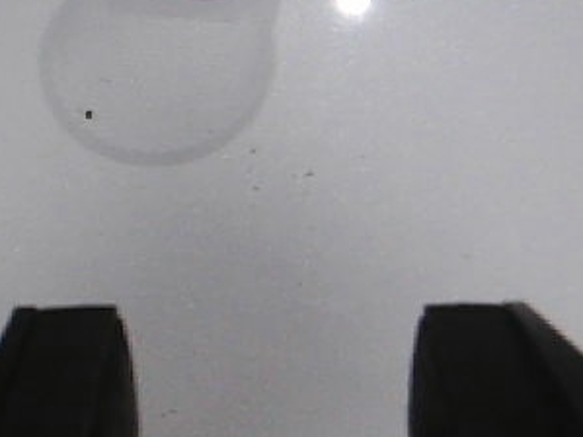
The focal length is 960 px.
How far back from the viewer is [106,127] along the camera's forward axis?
363mm

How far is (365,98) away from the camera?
1.229ft

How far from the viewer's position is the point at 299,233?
355 mm

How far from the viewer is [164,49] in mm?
376

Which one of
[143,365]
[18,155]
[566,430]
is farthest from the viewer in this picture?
[18,155]

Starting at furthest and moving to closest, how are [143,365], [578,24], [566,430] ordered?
[578,24] > [143,365] > [566,430]

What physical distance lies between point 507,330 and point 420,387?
0.012m

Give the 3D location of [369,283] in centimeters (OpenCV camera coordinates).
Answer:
(2.8, 2.3, 35.0)

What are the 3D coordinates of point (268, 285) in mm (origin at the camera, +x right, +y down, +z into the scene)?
(-8, 24, 347)

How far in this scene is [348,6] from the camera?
0.388 meters

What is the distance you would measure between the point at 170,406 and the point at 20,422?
0.799 feet

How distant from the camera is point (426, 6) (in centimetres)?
39.0

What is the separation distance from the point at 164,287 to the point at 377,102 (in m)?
0.109

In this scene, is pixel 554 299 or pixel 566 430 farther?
pixel 554 299

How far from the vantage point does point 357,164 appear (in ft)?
1.197

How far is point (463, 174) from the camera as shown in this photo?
1.203ft

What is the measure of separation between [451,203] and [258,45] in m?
0.098

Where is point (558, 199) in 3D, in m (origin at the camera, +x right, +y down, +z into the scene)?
(0.100, -0.007, 0.366)

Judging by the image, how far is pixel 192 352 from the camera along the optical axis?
338 mm

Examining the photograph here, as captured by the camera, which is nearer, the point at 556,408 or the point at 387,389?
the point at 556,408

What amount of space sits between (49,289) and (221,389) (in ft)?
0.230

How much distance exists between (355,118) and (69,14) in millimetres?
123

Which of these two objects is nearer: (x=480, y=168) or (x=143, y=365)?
(x=143, y=365)
